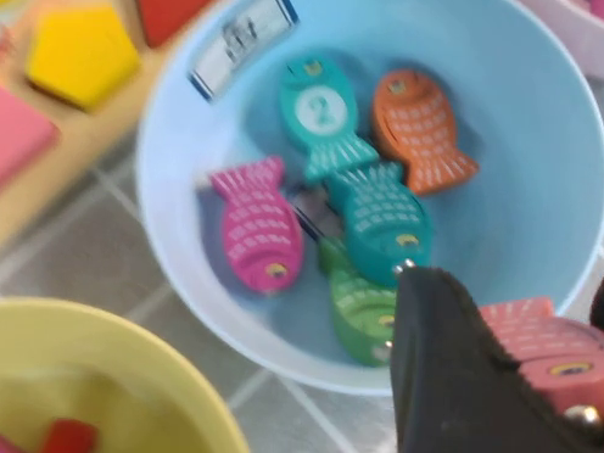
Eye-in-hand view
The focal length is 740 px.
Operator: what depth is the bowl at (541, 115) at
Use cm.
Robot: 21.3 cm
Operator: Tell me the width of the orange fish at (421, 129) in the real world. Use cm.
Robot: 2.6 cm
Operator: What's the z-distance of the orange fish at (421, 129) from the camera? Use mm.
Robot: 228 mm
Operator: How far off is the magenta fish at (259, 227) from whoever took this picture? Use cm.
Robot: 21.9 cm
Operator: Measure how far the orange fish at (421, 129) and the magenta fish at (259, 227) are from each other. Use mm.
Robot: 59 mm
